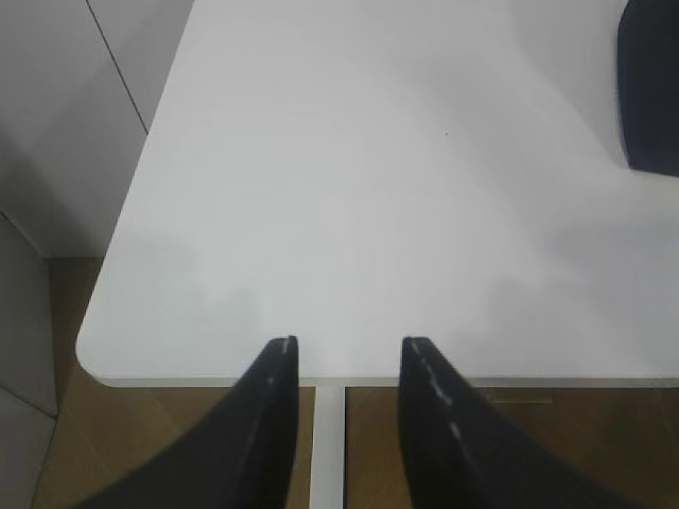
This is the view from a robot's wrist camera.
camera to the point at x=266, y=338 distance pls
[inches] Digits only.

14.5

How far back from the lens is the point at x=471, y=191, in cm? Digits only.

43.9

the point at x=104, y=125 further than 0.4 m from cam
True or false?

true

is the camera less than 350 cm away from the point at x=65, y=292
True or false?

true

